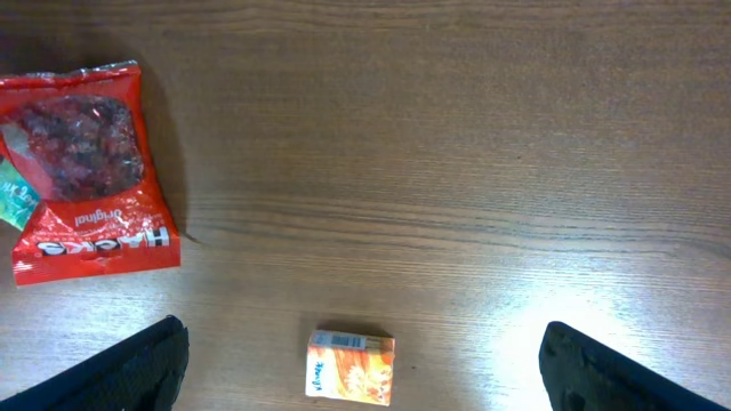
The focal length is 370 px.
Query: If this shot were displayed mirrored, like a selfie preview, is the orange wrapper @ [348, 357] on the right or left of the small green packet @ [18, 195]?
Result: left
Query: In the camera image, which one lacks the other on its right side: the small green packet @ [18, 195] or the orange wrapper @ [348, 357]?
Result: the orange wrapper
